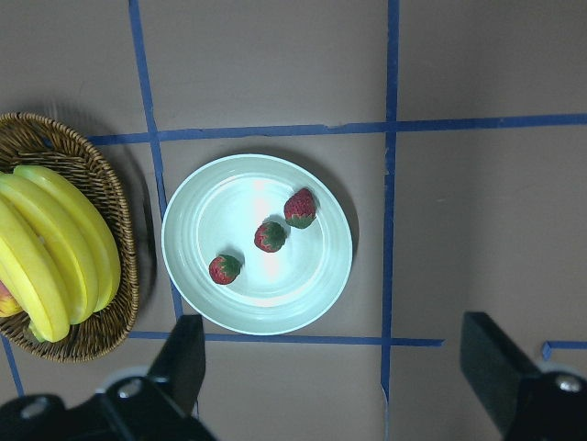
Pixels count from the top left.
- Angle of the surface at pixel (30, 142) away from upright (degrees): 55
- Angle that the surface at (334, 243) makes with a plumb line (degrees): 66
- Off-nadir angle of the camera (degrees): 20
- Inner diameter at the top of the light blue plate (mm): 189
